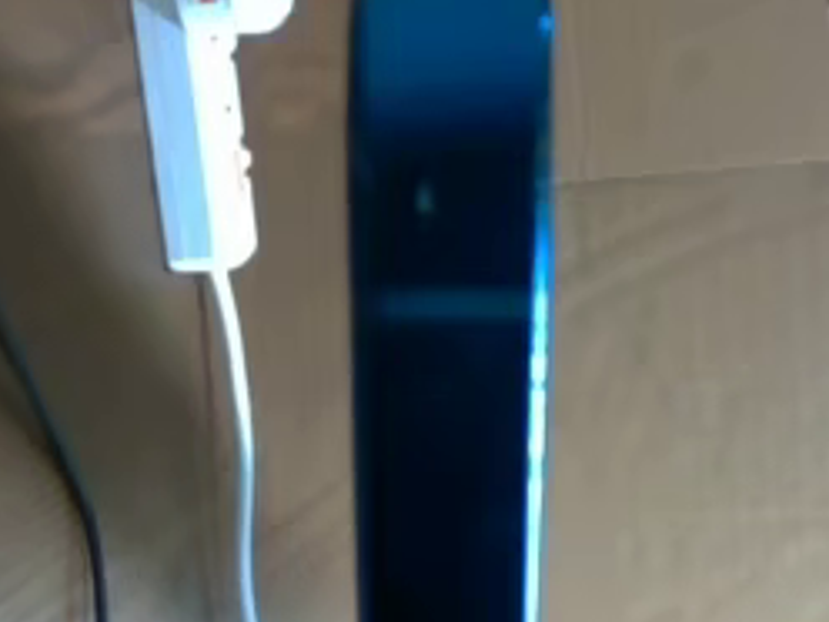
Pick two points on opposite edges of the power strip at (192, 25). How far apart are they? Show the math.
Real span ≈ 6.6 cm
Opposite edges: (137, 34), (289, 12)
Apparent span = √((289 − 137)² + (34 − 12)²) = 154 px
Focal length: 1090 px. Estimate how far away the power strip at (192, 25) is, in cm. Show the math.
Depth = focal length × real span / apparent span = 1090 × 6.6 / 154 = 46.7 cm
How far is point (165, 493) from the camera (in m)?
0.470
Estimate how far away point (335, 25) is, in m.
0.812
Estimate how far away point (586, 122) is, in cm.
87.8
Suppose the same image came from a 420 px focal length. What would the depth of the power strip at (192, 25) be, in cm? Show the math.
Depth = focal length × real span / apparent span = 420 × 6.6 / 154 = 18.0 cm
